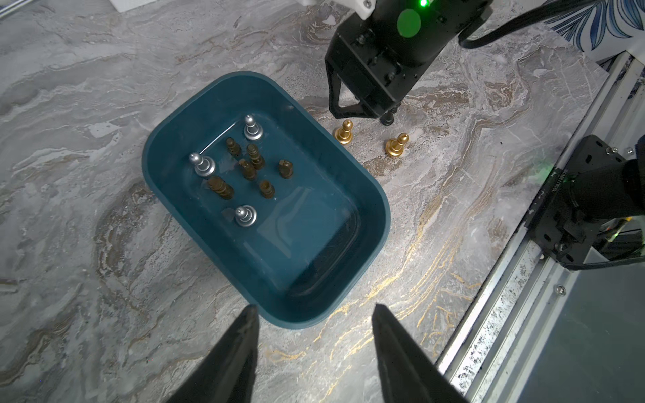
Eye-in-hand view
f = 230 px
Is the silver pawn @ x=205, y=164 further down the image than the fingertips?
no
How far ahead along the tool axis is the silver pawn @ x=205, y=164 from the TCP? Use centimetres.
19.2 cm
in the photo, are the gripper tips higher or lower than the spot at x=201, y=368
higher
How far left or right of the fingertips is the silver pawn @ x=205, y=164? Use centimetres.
left: 13.4 cm
